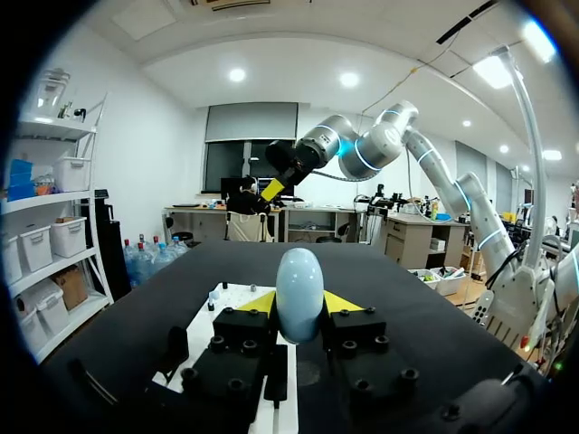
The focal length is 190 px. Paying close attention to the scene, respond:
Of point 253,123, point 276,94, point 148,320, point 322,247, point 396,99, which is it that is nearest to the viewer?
point 148,320

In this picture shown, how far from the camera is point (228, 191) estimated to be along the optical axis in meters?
2.527

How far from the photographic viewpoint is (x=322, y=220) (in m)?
2.787

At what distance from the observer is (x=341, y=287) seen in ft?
1.263

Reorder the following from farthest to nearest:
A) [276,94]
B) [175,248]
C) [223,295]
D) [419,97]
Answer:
[276,94] → [419,97] → [175,248] → [223,295]

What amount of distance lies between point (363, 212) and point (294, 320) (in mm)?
2501

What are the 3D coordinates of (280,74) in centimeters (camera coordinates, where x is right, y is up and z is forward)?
(-23.4, 185.3, 188.3)

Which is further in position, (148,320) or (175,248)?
(175,248)

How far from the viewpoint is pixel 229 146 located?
293.2cm

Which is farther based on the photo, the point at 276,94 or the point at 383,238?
the point at 276,94

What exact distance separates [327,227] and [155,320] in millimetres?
2593

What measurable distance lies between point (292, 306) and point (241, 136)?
3248mm

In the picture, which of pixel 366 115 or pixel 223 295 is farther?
pixel 366 115

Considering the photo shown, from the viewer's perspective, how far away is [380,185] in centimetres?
210.7

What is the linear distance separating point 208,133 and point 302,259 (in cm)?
351.4

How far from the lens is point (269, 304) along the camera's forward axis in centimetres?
9.3

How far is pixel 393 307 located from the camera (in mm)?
297

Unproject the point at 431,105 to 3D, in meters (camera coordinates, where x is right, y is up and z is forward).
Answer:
(1.934, 1.688, 1.887)

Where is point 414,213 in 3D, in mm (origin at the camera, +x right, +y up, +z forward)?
(1627, 99, 2314)

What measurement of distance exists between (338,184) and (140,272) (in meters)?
2.805

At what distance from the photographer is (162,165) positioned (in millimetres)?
2071

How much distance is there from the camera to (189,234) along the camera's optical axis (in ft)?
6.890

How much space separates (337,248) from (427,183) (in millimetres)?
2990
